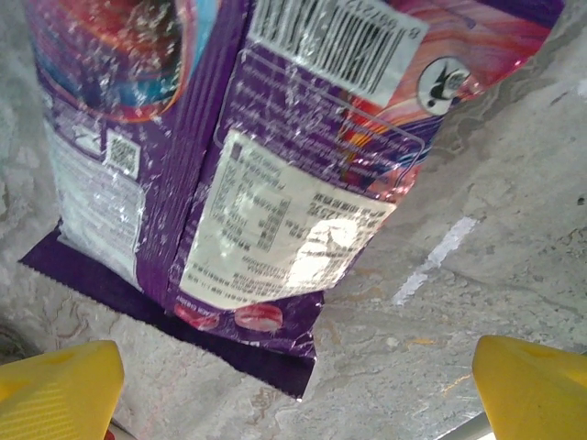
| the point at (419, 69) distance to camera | 0.07 m |
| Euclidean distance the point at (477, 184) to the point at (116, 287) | 0.14 m |
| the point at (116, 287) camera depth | 0.15 m |
